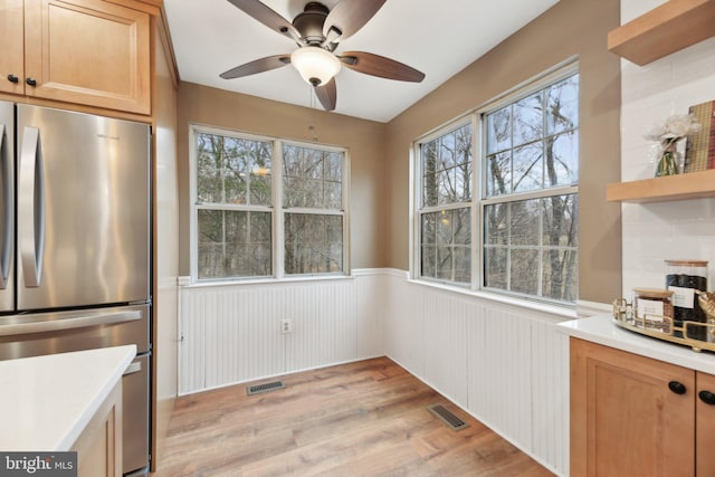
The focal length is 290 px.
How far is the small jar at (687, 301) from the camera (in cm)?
106.6
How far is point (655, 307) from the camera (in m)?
1.083
